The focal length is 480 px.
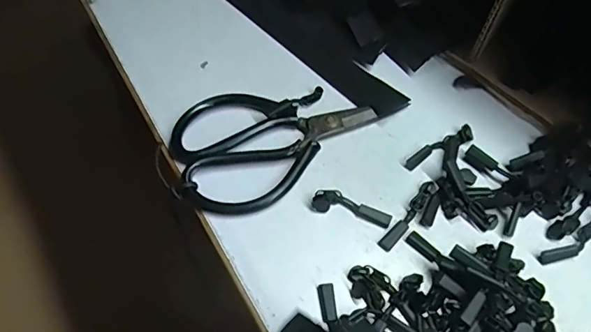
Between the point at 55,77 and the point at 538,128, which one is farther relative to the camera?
the point at 55,77

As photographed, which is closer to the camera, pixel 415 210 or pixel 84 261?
pixel 415 210

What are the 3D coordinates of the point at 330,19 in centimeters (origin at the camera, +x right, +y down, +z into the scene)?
(3.1, -13.1, 43.2)

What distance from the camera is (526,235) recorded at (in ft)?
1.097

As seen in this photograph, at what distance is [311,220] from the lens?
0.339m

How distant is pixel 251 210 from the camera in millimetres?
340

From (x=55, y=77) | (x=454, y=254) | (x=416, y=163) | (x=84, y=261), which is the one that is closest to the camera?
(x=454, y=254)

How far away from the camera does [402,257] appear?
0.326 meters

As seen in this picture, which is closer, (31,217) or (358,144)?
(358,144)

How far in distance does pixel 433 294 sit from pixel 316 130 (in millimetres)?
142

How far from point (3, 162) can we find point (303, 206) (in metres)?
1.495

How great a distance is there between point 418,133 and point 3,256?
1.791m

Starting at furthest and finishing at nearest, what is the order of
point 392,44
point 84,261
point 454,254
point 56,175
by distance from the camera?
point 84,261, point 56,175, point 392,44, point 454,254

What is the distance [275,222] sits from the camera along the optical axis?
1.114ft

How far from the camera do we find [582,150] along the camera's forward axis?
35.5 centimetres

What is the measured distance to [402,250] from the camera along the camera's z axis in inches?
12.92

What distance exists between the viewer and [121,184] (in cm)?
170.8

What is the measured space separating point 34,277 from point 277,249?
1782 millimetres

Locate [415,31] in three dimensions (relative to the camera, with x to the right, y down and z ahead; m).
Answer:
(0.097, -0.109, 0.392)

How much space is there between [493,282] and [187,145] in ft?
0.752

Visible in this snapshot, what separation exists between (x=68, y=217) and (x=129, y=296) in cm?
42.3

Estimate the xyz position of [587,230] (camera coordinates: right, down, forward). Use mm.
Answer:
(202, 45, 335)

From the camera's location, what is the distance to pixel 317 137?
367 mm
